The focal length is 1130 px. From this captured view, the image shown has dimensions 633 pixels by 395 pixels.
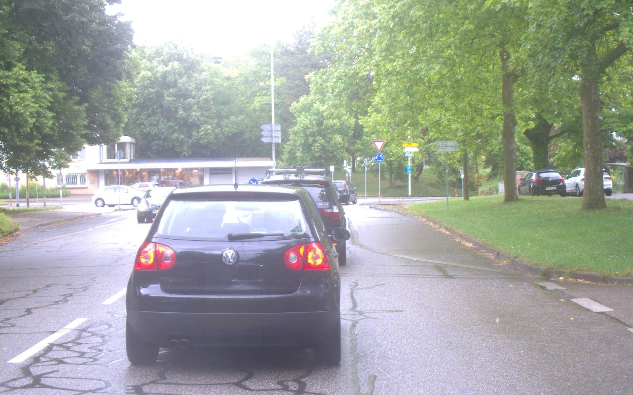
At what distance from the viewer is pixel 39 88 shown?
47.0 meters

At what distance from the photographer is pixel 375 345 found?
1042cm

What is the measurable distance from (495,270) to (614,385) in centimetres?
1109

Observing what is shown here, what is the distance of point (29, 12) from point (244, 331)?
61.8ft

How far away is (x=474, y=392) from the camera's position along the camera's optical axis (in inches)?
325

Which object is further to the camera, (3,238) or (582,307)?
(3,238)

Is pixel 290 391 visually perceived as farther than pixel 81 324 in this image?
No

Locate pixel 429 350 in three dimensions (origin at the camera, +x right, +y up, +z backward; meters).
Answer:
(1.04, -1.41, -10.21)

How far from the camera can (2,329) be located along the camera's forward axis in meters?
11.8

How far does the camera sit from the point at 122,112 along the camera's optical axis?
58922 millimetres

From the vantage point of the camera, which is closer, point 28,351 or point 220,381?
point 220,381

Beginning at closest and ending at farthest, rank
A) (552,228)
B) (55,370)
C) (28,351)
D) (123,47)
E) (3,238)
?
(55,370)
(28,351)
(123,47)
(552,228)
(3,238)

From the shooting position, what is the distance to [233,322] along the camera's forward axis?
27.5 ft

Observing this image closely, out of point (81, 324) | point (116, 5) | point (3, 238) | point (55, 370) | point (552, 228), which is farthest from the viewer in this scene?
point (3, 238)

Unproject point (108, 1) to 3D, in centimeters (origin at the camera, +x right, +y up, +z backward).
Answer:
(-416, 386, -2278)

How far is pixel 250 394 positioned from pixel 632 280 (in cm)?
991

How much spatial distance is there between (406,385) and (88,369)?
99.7 inches

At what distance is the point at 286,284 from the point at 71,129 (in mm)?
46142

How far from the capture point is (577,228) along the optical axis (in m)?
27.3

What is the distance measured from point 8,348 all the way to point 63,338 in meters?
0.61

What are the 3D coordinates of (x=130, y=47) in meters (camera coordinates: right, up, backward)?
(-4.20, 3.32, -25.82)

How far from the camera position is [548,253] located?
20733 mm

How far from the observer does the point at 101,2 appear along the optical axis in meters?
22.8
